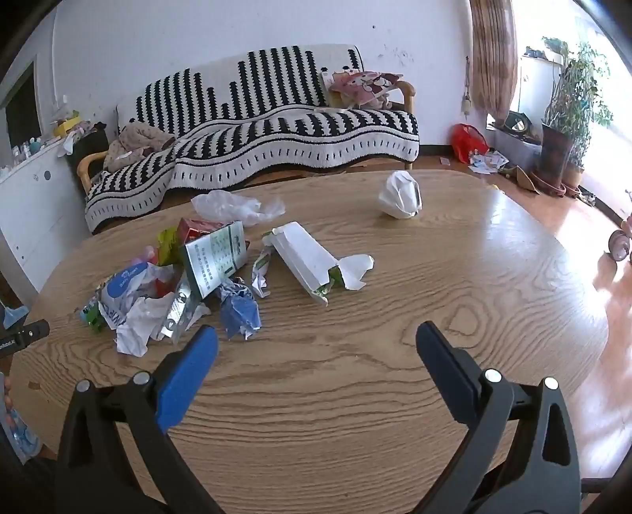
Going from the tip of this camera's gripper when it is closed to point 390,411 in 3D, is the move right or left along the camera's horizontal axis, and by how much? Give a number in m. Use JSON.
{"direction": "right", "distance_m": 0.057}

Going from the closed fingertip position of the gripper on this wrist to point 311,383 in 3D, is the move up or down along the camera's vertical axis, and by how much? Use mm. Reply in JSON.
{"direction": "down", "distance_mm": 68}

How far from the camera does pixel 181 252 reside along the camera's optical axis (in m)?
0.202

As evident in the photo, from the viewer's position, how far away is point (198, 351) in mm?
87

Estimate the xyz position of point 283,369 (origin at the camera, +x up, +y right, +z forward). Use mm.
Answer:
(-97, -30, 198)

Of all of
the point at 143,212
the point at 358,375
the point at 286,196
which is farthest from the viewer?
the point at 143,212

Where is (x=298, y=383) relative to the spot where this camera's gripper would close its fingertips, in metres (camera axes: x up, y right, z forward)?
(-0.068, -0.018, 0.058)

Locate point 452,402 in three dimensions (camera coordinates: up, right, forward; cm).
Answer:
(-5.2, 4.9, 6.7)

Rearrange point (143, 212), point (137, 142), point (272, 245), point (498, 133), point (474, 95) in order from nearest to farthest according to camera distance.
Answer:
point (272, 245) < point (143, 212) < point (137, 142) < point (474, 95) < point (498, 133)

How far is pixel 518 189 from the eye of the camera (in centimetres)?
143.6

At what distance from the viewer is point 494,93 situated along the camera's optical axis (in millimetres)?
1318

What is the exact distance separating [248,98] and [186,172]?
675mm

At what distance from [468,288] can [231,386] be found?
0.891 feet

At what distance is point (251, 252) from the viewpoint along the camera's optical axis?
324 millimetres

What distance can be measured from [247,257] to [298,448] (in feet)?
0.752

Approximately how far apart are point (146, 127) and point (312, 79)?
102.6cm

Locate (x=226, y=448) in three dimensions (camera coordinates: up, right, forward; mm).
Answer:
(-152, -73, 142)

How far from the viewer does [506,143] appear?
5.469 feet

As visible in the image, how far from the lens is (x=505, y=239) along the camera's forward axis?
0.985ft

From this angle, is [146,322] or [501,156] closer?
[146,322]

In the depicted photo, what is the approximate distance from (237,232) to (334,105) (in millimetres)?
1256

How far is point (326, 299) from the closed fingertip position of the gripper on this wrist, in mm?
105

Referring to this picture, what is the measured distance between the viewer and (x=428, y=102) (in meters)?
1.558

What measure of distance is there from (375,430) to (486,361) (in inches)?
4.85

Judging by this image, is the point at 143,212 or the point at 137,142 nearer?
the point at 143,212

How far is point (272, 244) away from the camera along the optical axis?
0.907 ft

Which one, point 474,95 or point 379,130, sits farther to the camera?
point 474,95
